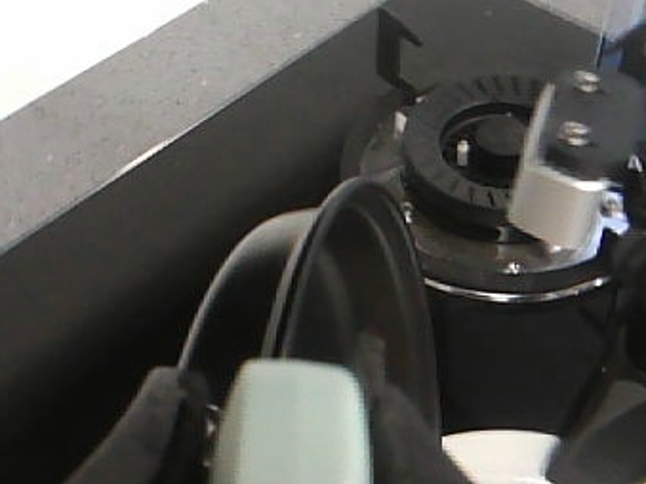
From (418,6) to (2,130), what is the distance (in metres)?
0.30

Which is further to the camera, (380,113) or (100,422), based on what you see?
(380,113)

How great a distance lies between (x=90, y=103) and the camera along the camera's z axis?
0.62 meters

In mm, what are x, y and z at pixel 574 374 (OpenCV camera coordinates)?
(120, 63, 455)

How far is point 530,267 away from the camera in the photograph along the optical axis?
48.6 centimetres

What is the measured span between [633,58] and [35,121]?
1.238ft

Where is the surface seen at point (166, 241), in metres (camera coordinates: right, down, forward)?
(-0.089, -0.001, 0.530)

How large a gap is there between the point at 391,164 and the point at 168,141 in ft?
0.48

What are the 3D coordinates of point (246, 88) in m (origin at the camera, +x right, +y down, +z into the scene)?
(-0.051, -0.103, 0.624)

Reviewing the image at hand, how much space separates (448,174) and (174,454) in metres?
0.42

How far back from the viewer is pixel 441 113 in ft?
1.77

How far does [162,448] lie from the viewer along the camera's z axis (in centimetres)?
9.9

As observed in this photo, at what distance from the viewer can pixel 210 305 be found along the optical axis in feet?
0.60

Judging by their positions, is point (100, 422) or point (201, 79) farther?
point (201, 79)

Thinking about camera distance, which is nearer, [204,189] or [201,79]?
[204,189]

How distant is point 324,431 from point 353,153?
461 millimetres

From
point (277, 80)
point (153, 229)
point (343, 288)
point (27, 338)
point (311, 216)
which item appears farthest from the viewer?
point (277, 80)

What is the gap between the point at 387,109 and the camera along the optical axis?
1.882 ft

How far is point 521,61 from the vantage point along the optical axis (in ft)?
2.04

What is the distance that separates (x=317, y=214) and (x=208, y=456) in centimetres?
8.0

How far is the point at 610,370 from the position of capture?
324 millimetres

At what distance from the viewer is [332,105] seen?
1.979 ft

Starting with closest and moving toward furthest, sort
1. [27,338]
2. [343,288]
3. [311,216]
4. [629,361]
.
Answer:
[311,216] < [343,288] < [629,361] < [27,338]
